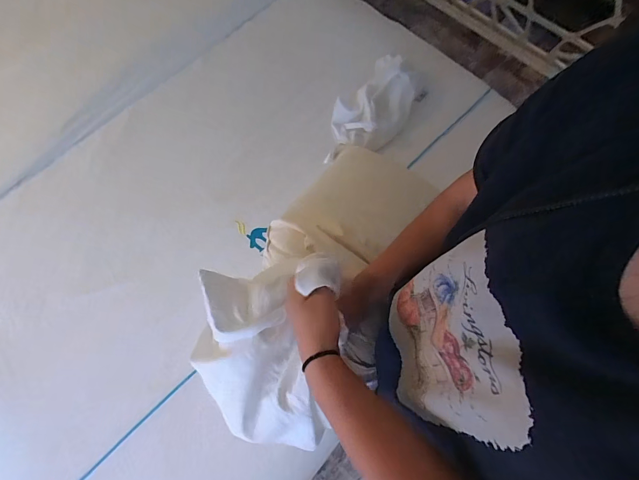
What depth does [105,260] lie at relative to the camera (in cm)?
86.4

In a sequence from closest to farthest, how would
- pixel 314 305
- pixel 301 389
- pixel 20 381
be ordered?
pixel 314 305 < pixel 301 389 < pixel 20 381

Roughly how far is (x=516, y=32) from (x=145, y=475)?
2.12m

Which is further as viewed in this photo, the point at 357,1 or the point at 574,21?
the point at 574,21

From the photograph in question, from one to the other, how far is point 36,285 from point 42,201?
0.714 ft

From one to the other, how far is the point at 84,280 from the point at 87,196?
0.22 metres

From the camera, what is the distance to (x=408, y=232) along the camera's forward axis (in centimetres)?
49.9

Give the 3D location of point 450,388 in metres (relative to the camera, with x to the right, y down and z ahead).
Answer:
(0.114, 0.130, 0.291)

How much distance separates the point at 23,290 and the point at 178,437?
1.782 ft

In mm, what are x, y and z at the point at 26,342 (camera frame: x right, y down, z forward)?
(-711, 248, 807)

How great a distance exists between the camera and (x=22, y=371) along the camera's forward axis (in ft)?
2.57

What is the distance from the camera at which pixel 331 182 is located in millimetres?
763

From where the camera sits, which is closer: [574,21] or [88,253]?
[88,253]

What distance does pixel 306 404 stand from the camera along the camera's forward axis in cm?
45.2

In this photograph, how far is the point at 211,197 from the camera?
91.1cm

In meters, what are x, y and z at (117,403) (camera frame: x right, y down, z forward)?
(-0.460, 0.372, 0.758)

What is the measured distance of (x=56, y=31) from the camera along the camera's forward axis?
4.469 feet

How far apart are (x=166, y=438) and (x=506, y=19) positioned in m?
2.00

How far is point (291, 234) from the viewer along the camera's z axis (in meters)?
0.64

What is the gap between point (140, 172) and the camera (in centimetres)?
88.1

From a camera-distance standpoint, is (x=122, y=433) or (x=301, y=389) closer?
(x=301, y=389)

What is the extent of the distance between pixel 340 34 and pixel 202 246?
0.83 meters

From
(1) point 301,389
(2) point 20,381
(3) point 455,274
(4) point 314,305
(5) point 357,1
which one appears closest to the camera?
(3) point 455,274
